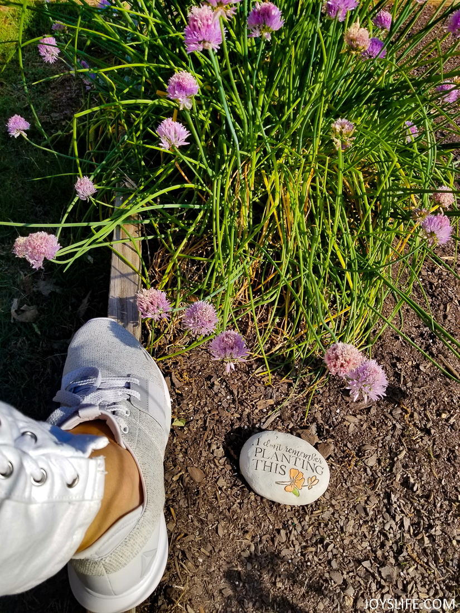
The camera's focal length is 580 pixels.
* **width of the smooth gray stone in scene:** 8.9 cm
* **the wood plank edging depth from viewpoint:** 62.2 cm
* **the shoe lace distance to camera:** 53.2 cm
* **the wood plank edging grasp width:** 3.2 cm
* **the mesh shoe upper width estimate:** 11.0 cm
